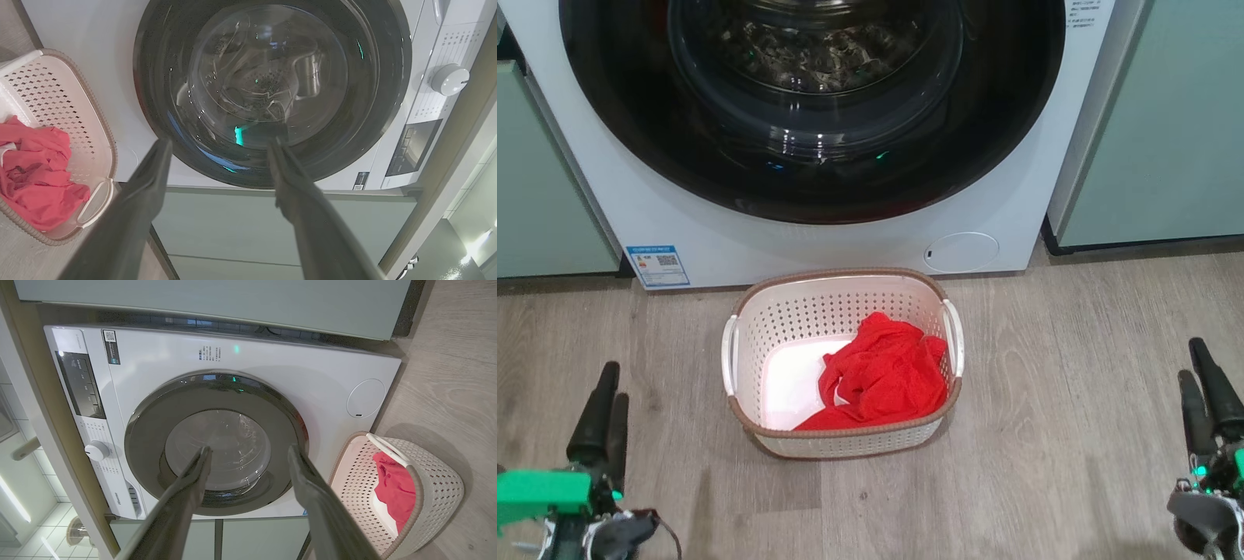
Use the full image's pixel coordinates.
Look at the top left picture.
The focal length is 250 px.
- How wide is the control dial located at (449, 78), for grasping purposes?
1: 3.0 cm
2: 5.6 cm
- 2
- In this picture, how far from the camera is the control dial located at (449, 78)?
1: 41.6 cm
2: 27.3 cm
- 1
